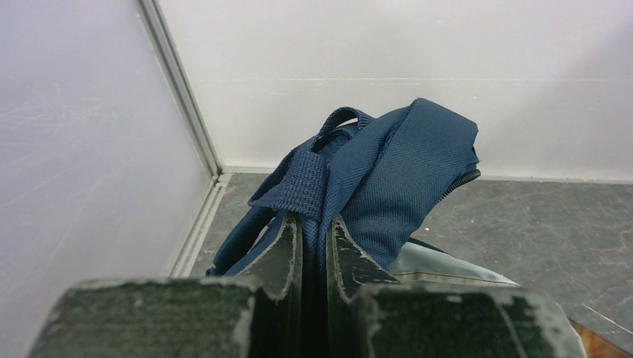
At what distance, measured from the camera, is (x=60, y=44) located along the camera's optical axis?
1.403 ft

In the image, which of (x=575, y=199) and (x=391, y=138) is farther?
(x=575, y=199)

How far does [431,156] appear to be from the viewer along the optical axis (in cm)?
15.1

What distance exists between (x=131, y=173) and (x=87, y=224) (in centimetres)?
11.9

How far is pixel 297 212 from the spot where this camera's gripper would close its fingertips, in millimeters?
26

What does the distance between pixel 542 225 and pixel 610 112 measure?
0.256 metres

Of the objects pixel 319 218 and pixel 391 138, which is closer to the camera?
pixel 319 218

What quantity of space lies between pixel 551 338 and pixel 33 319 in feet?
1.857

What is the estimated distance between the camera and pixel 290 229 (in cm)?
11.7

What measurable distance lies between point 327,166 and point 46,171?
0.457 metres

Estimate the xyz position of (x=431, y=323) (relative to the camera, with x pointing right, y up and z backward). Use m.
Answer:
(0.011, -0.014, -0.032)

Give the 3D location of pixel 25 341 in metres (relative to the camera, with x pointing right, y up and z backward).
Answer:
(-0.369, -0.202, -0.400)

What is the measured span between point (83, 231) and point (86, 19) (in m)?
0.311

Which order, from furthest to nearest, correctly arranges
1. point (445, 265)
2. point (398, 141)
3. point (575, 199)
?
1. point (575, 199)
2. point (445, 265)
3. point (398, 141)

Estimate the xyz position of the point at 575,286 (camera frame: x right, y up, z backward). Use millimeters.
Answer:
(443, -185, -556)

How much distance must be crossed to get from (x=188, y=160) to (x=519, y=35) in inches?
28.10

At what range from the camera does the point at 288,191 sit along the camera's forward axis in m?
0.123

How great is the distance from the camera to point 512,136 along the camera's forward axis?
2.265 feet

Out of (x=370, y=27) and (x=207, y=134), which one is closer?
(x=370, y=27)

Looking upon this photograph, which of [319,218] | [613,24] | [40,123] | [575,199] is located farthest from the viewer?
[575,199]

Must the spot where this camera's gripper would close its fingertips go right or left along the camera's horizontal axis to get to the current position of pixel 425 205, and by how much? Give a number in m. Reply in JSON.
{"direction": "right", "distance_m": 0.049}

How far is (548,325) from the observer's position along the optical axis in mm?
32

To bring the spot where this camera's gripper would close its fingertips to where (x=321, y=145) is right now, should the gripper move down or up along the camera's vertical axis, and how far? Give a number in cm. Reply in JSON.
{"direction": "up", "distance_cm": 3.6}

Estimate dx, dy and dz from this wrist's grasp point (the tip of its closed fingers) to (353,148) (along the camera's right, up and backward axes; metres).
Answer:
(0.016, 0.033, 0.006)

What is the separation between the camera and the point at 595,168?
0.720 m

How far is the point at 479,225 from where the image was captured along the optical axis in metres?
0.659

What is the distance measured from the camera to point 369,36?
0.586m
